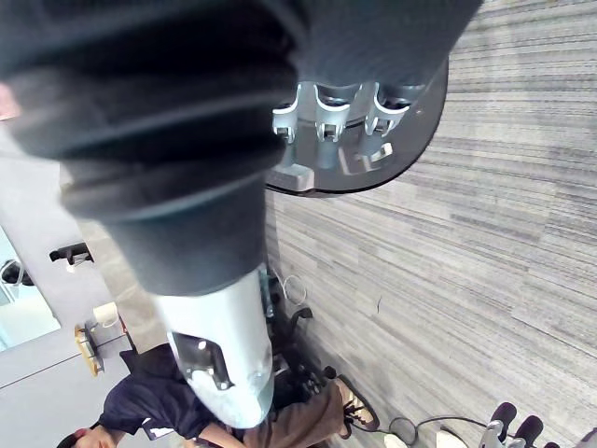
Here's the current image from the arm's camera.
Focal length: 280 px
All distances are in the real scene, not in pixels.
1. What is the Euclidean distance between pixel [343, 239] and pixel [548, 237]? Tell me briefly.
The Euclidean distance from pixel [343, 239] to pixel [548, 237] measures 60.0 cm.
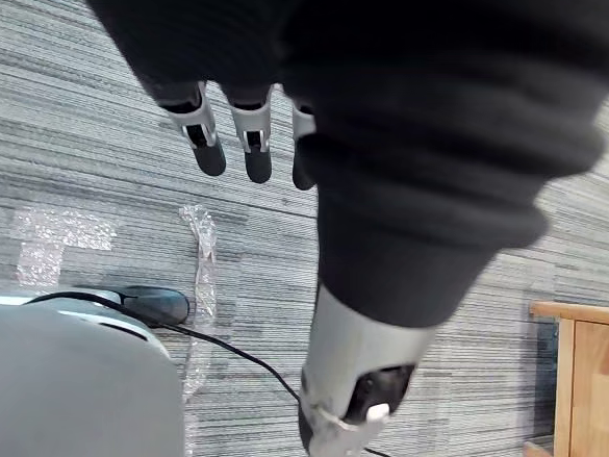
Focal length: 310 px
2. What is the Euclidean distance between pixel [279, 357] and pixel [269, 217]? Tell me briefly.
The Euclidean distance from pixel [279, 357] to pixel [269, 217] measures 27.5 cm.
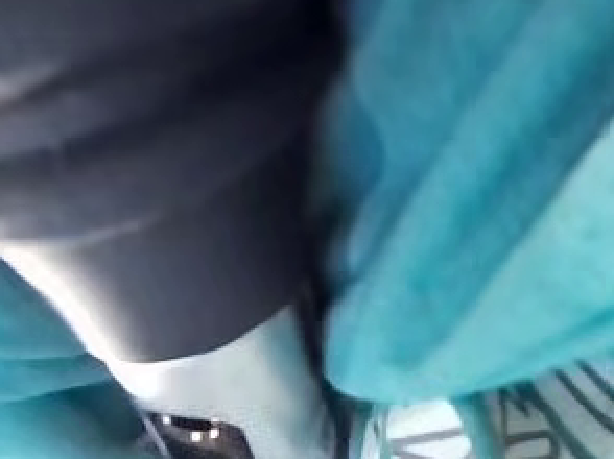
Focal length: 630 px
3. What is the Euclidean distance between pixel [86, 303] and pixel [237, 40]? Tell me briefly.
The Euclidean distance from pixel [86, 303] to pixel [237, 40] measures 3.0 cm.
